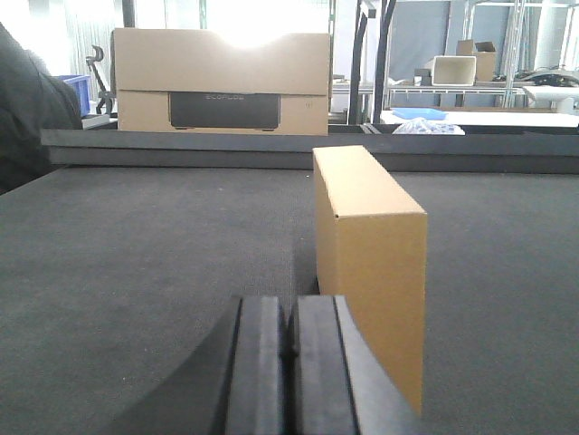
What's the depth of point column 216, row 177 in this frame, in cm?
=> Depth: 89.8 cm.
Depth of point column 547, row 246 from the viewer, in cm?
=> The depth is 59.3 cm.
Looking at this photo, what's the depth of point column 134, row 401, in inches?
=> It's roughly 12.7 in from the lens.
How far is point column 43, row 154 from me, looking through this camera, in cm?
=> I'd estimate 105.5 cm.
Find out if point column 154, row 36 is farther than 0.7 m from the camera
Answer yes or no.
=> yes
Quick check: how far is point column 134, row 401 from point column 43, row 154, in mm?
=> It comes to 891 mm.
